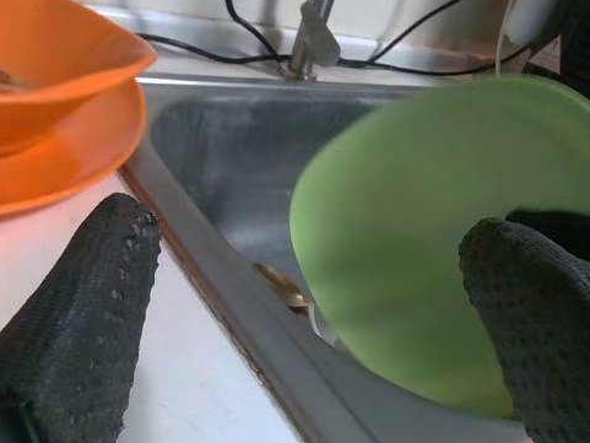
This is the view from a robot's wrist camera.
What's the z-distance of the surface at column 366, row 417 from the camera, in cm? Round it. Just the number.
19
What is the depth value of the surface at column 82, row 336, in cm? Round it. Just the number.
6
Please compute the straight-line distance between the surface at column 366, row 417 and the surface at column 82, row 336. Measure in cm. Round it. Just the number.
15
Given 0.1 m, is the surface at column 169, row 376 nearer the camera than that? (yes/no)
no
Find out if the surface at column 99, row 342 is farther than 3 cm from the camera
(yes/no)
yes
